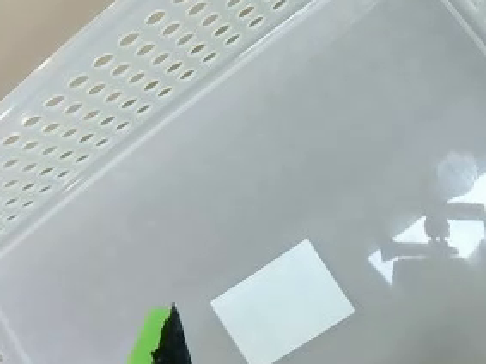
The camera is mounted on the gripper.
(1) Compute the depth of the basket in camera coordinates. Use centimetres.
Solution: 23.1 centimetres.
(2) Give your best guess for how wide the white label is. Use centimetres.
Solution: 3.5 centimetres.
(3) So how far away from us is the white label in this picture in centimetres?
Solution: 24.2 centimetres.
